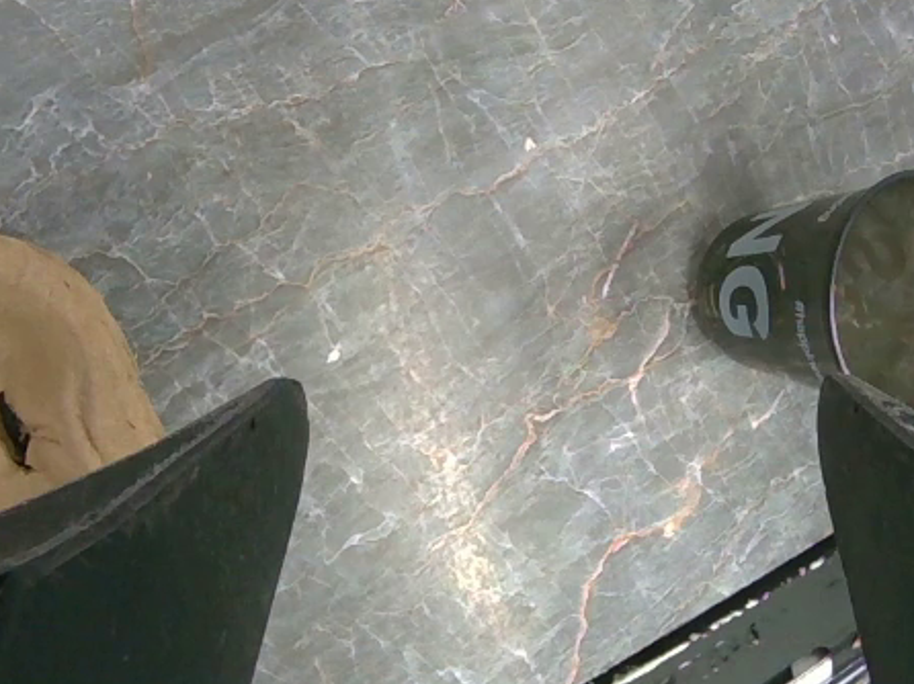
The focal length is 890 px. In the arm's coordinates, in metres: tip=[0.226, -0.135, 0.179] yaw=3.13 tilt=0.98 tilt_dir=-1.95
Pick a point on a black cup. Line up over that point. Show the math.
Black cup: at (847, 285)
Going straight down, the gripper lands at: (320, 343)
Offset right in the image ~ 0.152 m
Offset up in the image ~ 0.018 m
Image right, in the arm's axes = (cos(yaw), sin(yaw)) = (cos(3.13), sin(3.13)) = (-1.000, 0.012)
Image up, in the arm's axes = (-sin(yaw), cos(yaw)) = (-0.012, -1.000)
Move = offset right * image right + offset up * image up = 0.152 * (-1.000, 0.012) + 0.018 * (-0.012, -1.000) = (-0.152, -0.016) m
Goal = tip + move = (0.226, -0.135) + (-0.152, -0.016) = (0.074, -0.151) m
Distance to move = sqrt((-0.152)**2 + (-0.016)**2) = 0.153 m
Lined up to begin with (within 0.02 m)? 0.153 >= 0.02, so no
